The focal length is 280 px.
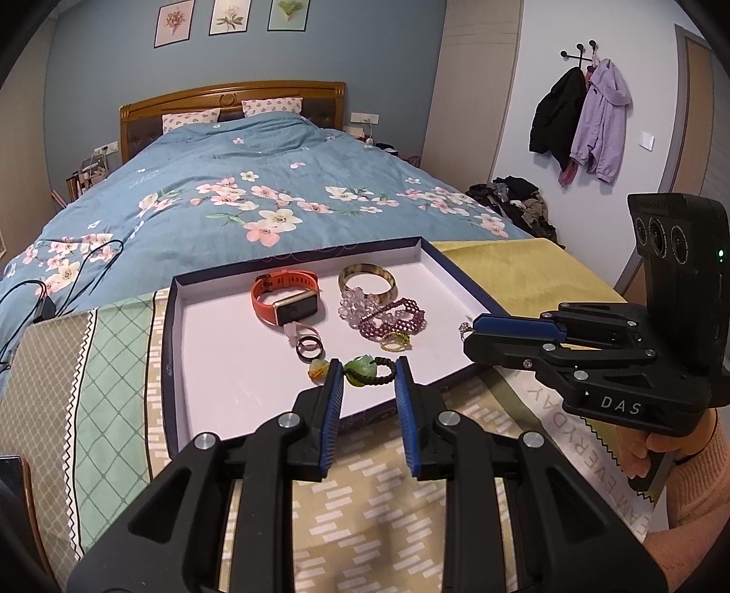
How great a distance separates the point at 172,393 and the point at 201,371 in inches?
1.66

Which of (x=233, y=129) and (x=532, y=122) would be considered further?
(x=233, y=129)

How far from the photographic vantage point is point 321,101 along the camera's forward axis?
1768 millimetres

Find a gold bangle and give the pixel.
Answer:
[367,279]

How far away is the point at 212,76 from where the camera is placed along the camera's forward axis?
136.3 centimetres

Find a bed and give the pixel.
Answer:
[256, 192]

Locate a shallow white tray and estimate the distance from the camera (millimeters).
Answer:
(215,347), 215 millimeters

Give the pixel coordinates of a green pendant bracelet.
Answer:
(363, 367)

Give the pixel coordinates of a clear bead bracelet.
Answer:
[358,304]

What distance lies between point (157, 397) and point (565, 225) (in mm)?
1892

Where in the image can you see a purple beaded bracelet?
[395, 319]

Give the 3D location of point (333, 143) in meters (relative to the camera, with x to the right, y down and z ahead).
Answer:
(-0.194, -0.854, 1.425)

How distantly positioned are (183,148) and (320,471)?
1.794m

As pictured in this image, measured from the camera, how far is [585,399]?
88 millimetres

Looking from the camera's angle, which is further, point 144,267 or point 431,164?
point 431,164

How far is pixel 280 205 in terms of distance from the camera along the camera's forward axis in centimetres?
62.3

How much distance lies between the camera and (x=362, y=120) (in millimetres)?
2093

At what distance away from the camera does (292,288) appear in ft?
0.943

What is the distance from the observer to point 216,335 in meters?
0.225

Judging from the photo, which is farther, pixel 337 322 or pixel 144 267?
pixel 144 267

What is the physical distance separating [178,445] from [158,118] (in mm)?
2255

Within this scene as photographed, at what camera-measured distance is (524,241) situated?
18.93 inches

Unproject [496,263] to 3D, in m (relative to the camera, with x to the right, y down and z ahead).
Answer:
(0.195, -0.047, 0.394)
